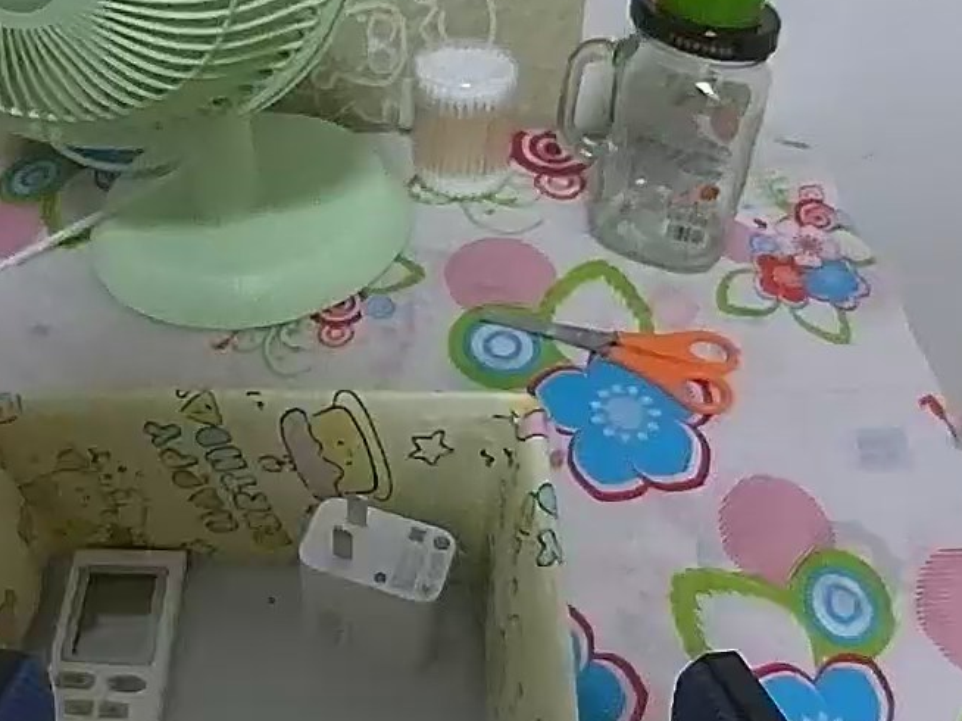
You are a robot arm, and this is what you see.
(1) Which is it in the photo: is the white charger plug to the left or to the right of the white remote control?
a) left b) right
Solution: b
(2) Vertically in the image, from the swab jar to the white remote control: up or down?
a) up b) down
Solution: b
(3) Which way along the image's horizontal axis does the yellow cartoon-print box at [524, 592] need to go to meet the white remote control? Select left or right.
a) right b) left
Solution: b
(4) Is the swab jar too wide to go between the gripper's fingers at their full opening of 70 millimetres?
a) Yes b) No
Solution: b
